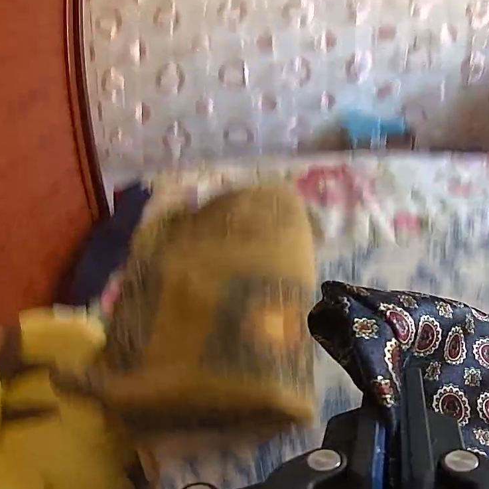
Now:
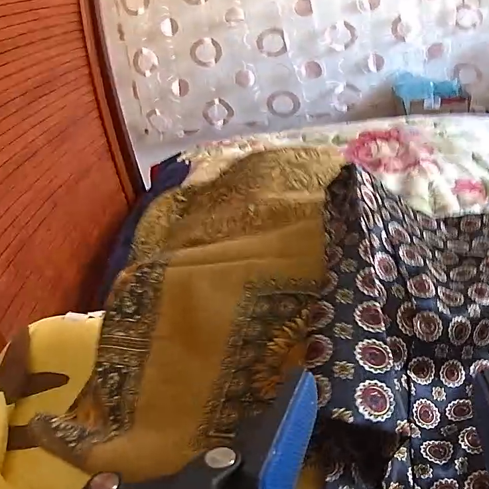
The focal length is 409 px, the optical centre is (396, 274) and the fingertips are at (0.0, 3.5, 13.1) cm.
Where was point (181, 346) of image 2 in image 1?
[177, 317]
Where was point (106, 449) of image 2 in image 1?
[122, 382]
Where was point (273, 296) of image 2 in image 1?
[245, 285]
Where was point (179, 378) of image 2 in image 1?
[176, 336]
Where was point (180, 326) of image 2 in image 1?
[176, 305]
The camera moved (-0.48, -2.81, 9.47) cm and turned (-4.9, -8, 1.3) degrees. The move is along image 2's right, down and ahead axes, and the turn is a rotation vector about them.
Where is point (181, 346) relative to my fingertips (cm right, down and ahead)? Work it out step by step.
In image 1: (177, 317)
Lens distortion: too large to triangulate
Depth by eye ≈ 19.4 cm
Right of the camera ≈ -11.4 cm
Down from the camera ≈ 3.8 cm
From the fingertips = (right, down, depth) − fingertips = (-11.4, 3.8, 19.4) − (0.0, 3.5, 13.1) = (-11.4, 0.3, 6.3) cm
If I closed now, would that point be between the fingertips? no
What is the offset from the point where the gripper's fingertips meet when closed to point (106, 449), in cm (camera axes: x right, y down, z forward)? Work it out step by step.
In image 1: (122, 382)
Lens distortion: too large to triangulate
Depth by eye ≈ 14.6 cm
Right of the camera ≈ -13.9 cm
Down from the camera ≈ 8.4 cm
From the fingertips = (right, down, depth) − fingertips = (-13.9, 8.4, 14.6) − (0.0, 3.5, 13.1) = (-13.9, 4.9, 1.5) cm
If I closed now, would that point be between the fingertips? no
